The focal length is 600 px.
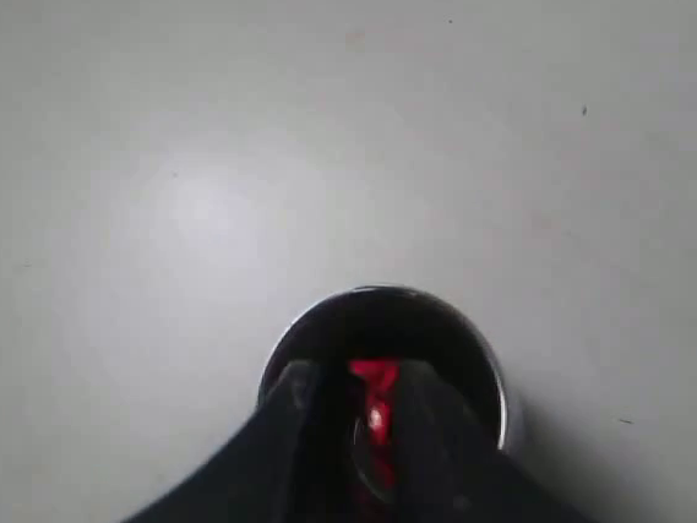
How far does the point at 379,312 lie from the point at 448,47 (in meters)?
0.164

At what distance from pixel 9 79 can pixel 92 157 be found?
92 mm

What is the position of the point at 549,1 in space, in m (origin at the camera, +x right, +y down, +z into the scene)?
(0.093, -0.120, 0.275)

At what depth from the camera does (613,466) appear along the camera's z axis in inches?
7.85

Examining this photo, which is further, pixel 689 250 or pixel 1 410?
pixel 1 410

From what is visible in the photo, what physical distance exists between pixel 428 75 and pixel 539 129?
0.194 feet

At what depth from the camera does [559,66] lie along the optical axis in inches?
10.25

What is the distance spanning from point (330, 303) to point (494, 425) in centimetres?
5.2

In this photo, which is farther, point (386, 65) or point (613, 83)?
point (386, 65)

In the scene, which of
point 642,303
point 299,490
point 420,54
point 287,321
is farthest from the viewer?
point 420,54

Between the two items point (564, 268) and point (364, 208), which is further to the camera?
point (364, 208)

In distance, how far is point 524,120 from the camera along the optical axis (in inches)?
10.04

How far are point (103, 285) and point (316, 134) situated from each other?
11.9 cm

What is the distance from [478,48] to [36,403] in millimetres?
249

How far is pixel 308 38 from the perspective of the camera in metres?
0.305

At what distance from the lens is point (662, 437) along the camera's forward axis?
0.651ft

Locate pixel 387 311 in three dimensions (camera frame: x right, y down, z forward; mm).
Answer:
(11, 14, 169)

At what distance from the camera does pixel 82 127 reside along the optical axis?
32.1cm

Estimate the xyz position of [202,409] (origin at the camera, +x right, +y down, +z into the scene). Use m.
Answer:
(-0.057, 0.058, 0.243)

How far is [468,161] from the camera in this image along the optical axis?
0.836 feet

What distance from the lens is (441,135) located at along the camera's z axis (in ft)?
0.863

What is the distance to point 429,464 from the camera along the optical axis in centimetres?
8.8

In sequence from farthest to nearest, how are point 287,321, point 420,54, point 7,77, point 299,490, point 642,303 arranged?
point 7,77 > point 420,54 > point 287,321 > point 642,303 > point 299,490
